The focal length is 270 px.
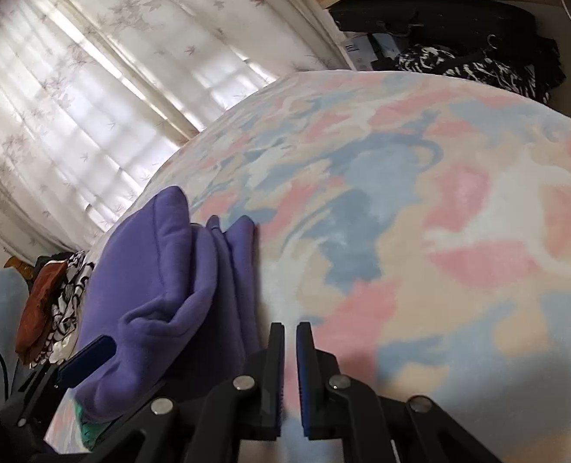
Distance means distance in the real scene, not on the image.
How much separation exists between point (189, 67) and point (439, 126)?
1.218 meters

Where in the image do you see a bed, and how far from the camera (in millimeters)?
(439,231), 168 millimeters

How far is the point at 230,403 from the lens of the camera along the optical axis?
0.063 metres

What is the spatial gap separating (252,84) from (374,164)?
116.6 cm

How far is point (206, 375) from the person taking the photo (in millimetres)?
161

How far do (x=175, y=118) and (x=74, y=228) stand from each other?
0.872 meters

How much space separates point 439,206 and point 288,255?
14.7 cm

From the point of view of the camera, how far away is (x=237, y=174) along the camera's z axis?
19.53 inches

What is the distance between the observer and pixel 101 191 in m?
1.227

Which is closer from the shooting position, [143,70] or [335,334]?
[335,334]

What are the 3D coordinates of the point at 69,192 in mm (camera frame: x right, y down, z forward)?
(-1257, -271, 1161)

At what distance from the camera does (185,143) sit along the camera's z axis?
4.131ft

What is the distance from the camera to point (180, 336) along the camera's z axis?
141 mm

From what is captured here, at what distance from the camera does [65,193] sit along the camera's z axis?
3.725ft

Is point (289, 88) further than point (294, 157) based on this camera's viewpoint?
Yes

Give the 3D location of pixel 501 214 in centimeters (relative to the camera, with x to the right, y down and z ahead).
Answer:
(15.2, -1.7, 14.1)

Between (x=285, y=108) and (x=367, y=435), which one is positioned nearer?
(x=367, y=435)

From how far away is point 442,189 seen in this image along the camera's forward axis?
19.0cm
